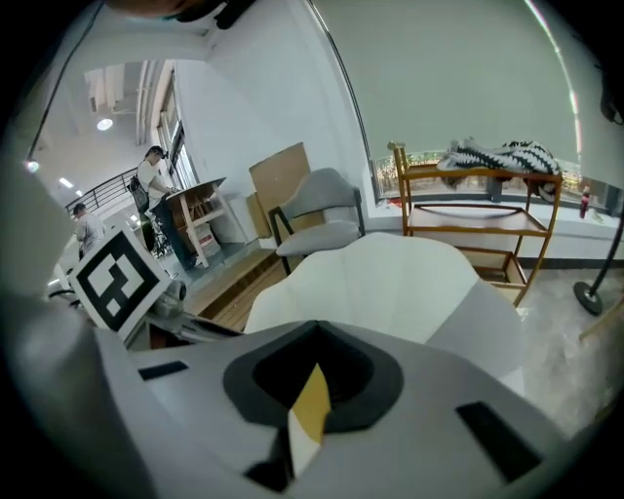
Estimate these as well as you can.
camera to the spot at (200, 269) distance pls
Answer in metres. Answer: 1.305 m
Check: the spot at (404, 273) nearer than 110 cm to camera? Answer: yep
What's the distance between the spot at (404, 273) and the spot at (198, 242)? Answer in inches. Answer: 63.1 in
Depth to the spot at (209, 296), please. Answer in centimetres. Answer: 96.8 cm
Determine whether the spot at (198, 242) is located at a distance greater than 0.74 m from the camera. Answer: yep
